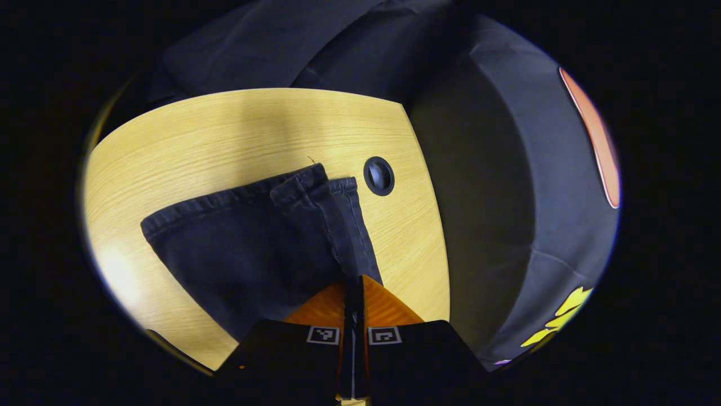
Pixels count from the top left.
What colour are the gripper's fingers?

The gripper's fingers are orange.

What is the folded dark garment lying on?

a wooden table

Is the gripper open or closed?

Closed

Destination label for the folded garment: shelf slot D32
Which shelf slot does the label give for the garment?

The label gives shelf slot D32.

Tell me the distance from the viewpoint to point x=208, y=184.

10cm

